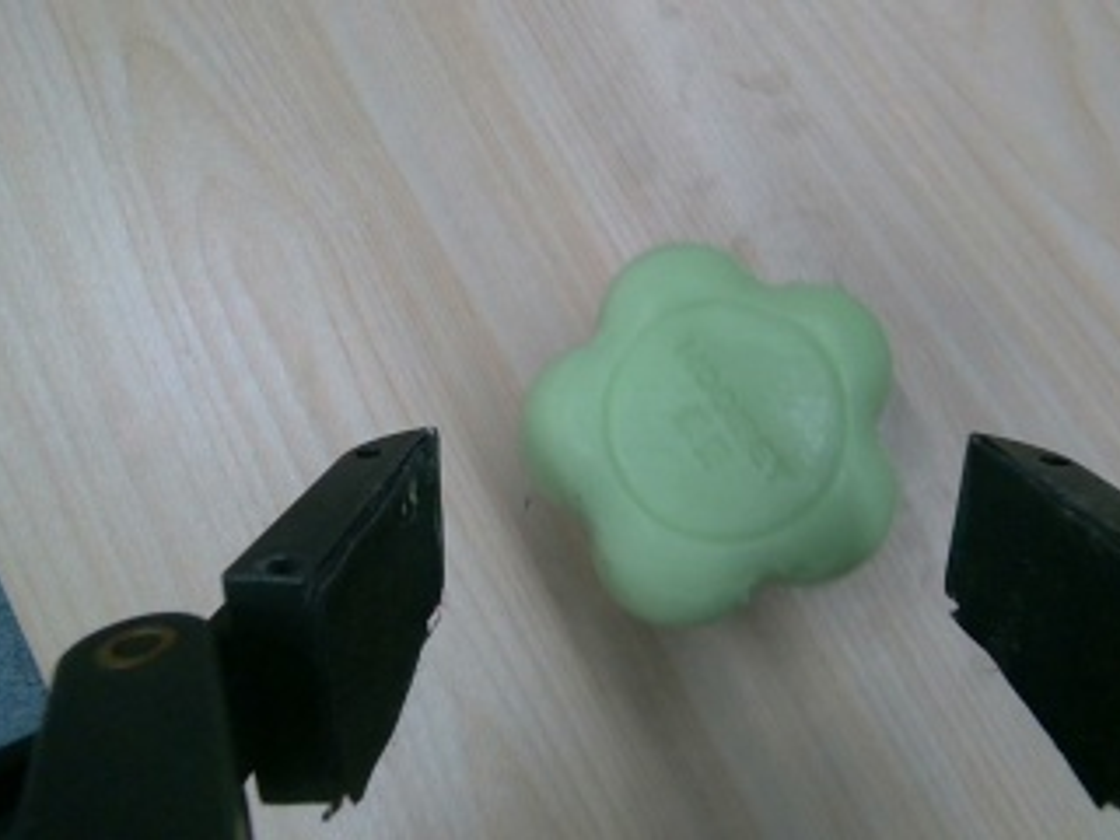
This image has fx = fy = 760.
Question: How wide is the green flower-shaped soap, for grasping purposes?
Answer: 0.056 meters

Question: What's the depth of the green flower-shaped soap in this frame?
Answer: 0.120 meters

